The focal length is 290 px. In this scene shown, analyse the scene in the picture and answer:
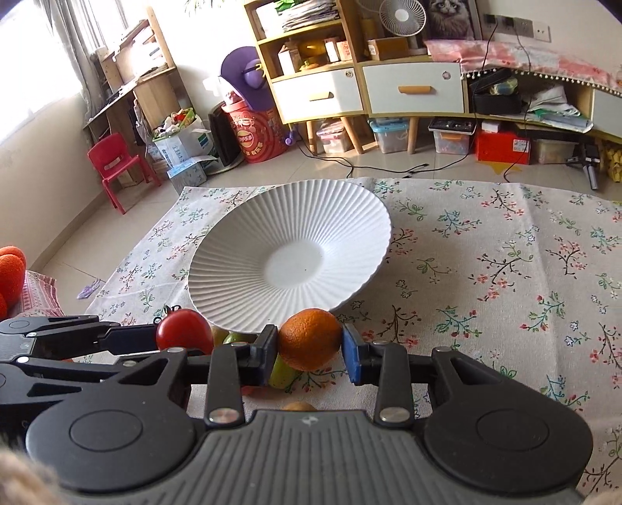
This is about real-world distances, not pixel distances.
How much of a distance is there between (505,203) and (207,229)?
1.353ft

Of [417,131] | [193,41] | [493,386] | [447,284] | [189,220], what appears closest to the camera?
[493,386]

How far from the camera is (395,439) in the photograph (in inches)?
1.79

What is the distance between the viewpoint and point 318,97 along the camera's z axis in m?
1.029

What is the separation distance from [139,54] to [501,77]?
7.123ft

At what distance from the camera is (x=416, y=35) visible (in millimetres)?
812

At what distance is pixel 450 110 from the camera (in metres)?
0.859

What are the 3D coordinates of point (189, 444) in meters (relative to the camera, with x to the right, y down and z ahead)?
(-0.022, 0.033, 0.042)

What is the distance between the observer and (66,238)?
175.3 centimetres

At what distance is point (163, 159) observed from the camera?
5.375 ft

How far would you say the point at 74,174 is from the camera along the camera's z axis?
174.5 centimetres

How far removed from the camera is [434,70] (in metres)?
0.769

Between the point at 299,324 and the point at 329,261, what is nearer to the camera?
the point at 299,324

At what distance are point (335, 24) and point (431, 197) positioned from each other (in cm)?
90.3

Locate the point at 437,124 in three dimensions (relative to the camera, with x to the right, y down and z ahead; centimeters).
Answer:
(49.6, -53.8, 94.5)

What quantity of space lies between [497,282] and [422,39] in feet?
3.719

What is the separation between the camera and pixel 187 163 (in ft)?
4.724

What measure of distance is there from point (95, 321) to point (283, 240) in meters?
0.223

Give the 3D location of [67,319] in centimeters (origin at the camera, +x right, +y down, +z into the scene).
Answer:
(-17.3, 4.0, 15.1)

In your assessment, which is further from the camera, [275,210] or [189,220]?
[189,220]

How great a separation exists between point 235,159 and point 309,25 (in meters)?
0.855

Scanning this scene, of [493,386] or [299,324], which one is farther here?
[299,324]

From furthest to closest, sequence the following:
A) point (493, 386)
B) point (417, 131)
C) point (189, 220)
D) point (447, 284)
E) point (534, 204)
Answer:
1. point (417, 131)
2. point (189, 220)
3. point (534, 204)
4. point (447, 284)
5. point (493, 386)
